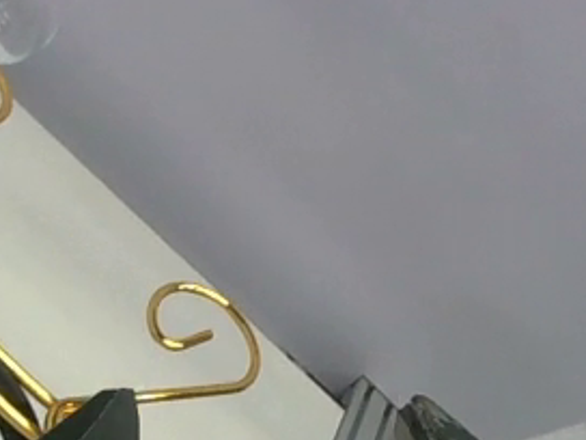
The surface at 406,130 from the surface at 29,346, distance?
40.4cm

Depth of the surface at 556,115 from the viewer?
77.5cm

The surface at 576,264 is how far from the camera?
81.9cm

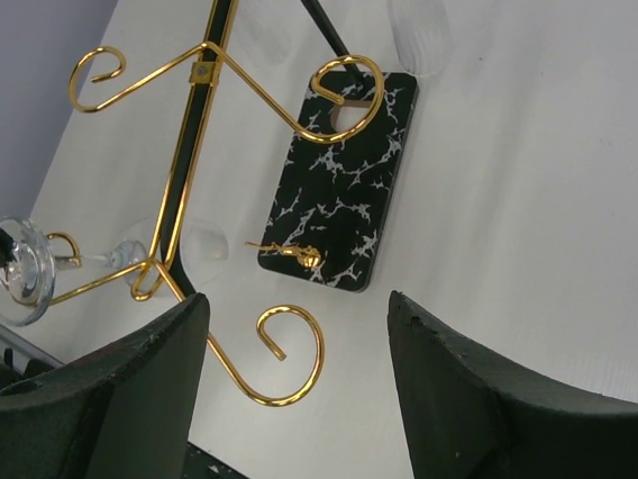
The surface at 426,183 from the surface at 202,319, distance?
40.1cm

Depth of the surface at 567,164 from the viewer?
44.7cm

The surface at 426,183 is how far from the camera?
49.7cm

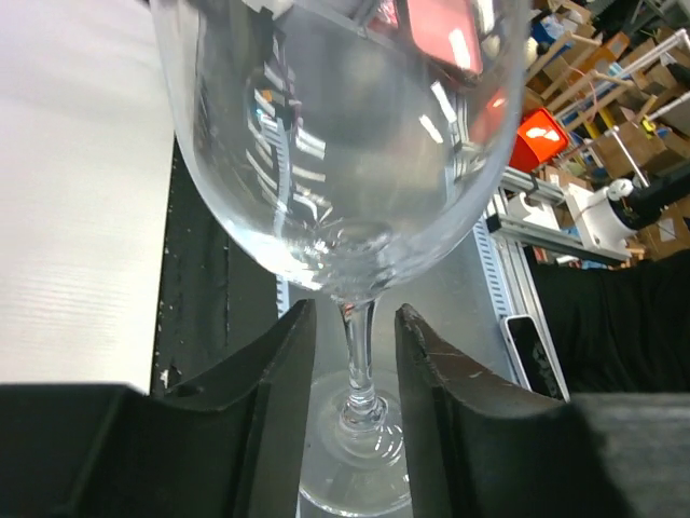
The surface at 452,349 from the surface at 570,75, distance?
346.4cm

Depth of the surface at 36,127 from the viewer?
38.9cm

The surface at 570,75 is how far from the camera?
292.2cm

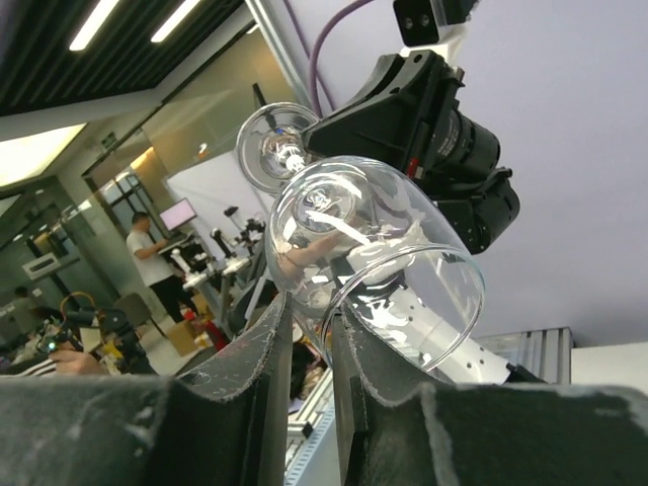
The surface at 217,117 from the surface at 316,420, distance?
398.4cm

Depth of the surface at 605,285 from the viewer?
70.8cm

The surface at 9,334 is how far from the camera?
432.7cm

